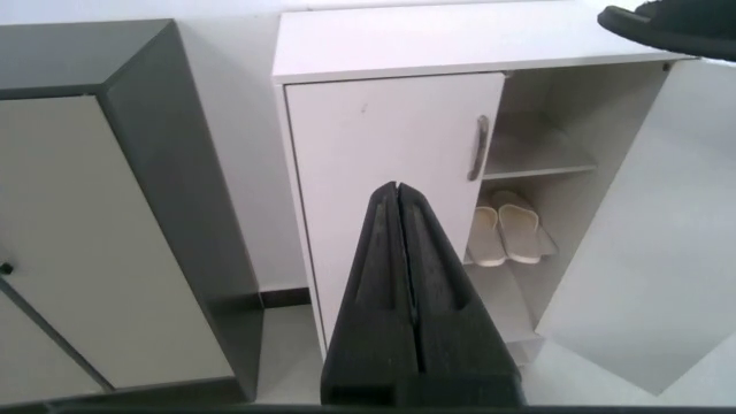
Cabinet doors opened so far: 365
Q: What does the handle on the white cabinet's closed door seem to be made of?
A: It seems to be made of metal.
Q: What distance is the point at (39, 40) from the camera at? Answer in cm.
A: 45.0 centimeters
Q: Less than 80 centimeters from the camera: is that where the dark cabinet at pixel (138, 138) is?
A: yes
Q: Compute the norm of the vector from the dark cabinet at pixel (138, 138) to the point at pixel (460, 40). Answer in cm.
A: 37.4 centimeters
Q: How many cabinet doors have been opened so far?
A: 365 cabinet doors
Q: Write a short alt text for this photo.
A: A black gripper points toward a white cabinet with one door open and a pair of pale slippers inside.
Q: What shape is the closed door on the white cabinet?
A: Rectangular
